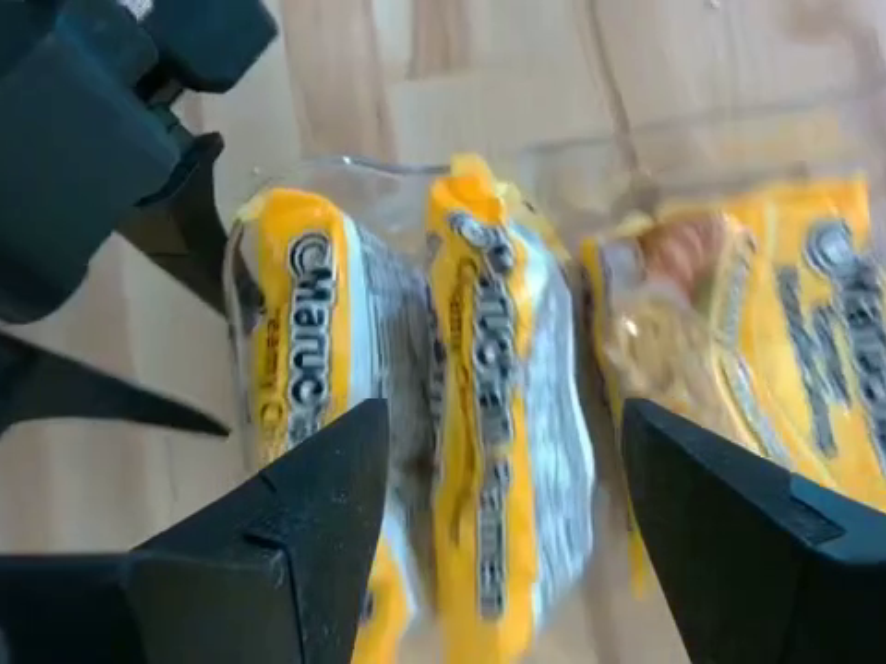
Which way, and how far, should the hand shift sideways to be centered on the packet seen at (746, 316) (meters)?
It's 0.093 meters to the right.

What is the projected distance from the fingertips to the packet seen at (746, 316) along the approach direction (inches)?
About 4.3 inches, forward only.

